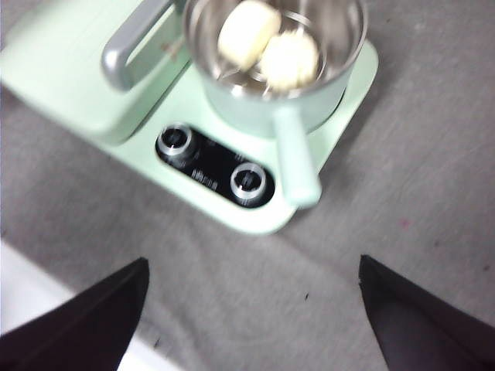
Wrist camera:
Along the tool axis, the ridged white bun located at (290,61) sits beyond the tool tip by 0.223 metres.
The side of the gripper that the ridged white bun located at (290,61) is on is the right.
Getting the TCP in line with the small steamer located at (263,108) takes 0.008 metres to the right and 0.026 metres up.
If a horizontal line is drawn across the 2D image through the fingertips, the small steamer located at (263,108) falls above it.
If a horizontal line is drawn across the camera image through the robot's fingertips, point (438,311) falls below it.
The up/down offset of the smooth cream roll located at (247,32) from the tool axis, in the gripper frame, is 0.085 metres up.
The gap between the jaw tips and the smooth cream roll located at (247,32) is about 0.249 metres.
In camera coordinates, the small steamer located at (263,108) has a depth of 0.292 metres.
